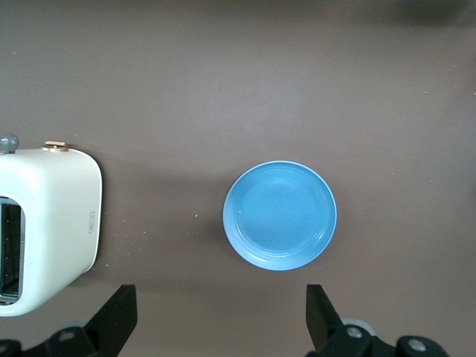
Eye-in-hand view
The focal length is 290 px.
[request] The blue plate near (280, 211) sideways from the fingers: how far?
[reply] 3.2 inches right.
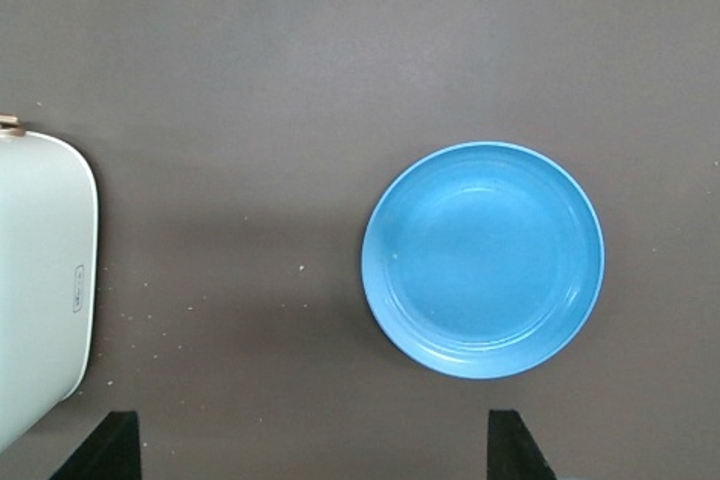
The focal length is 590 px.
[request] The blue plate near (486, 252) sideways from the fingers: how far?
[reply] 4.8 inches right.
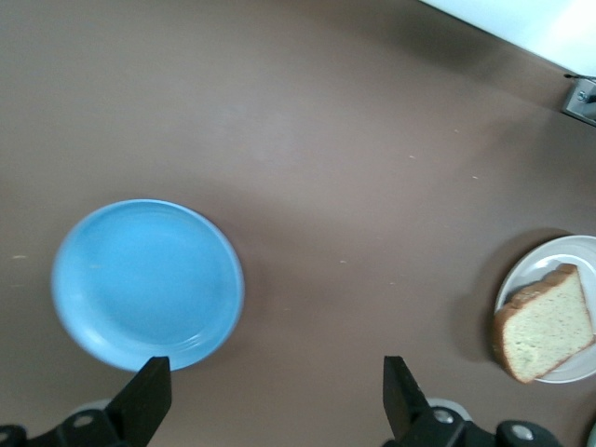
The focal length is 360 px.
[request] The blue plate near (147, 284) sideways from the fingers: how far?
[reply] 6.6 inches left.
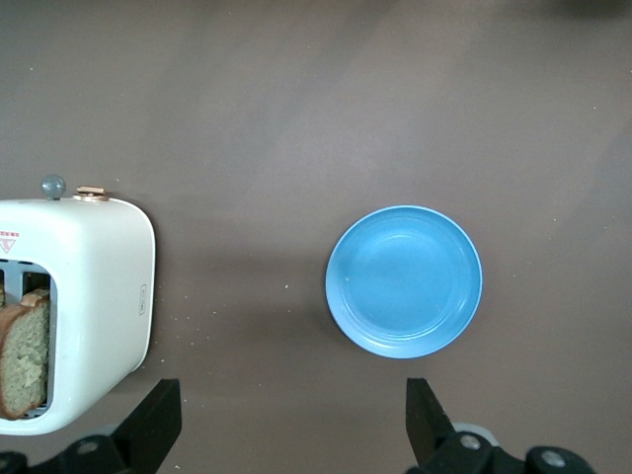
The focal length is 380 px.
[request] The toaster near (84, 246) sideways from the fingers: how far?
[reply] 8.1 inches left.
